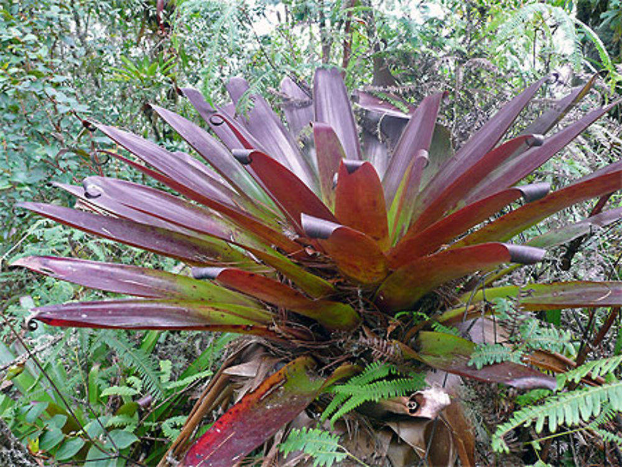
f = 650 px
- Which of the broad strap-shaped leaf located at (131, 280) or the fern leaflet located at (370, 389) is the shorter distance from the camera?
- The fern leaflet.
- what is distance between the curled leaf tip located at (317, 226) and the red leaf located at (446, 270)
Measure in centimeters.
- 28.9 cm.
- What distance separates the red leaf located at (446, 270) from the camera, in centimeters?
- 117.6 cm.
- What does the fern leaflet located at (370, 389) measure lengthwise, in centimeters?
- 19.0 cm.
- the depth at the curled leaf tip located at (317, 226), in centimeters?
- 102.6 cm.
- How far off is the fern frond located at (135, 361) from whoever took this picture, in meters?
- 1.504 m.
